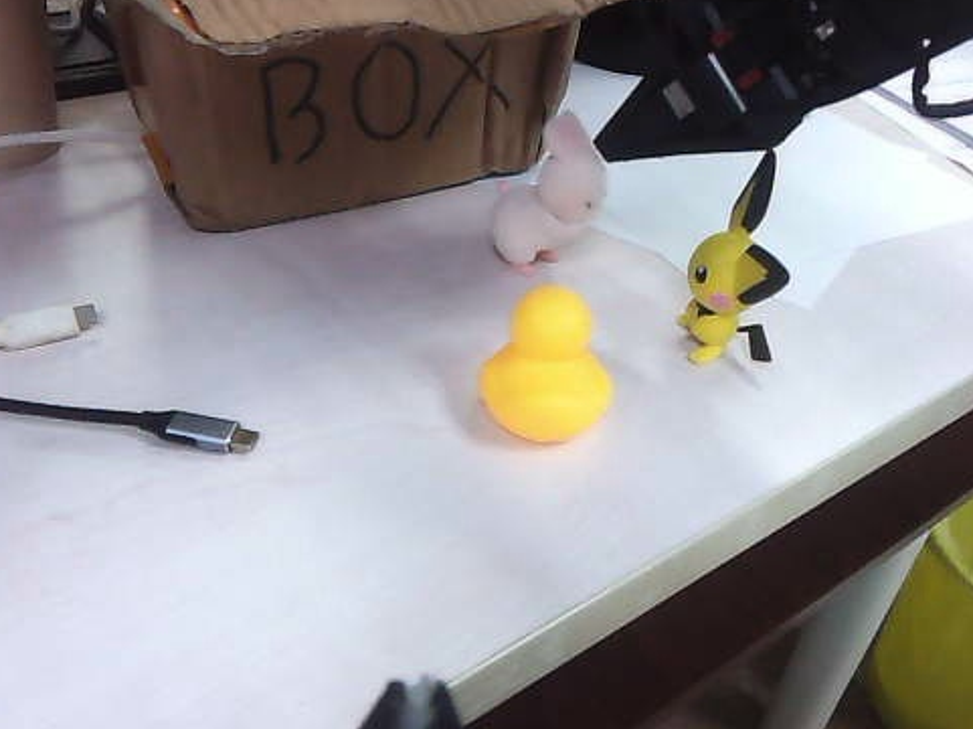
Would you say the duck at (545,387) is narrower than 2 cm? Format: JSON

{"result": false}

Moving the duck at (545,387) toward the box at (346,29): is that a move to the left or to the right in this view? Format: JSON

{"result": "left"}

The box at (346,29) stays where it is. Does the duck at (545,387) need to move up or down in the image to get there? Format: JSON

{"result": "up"}

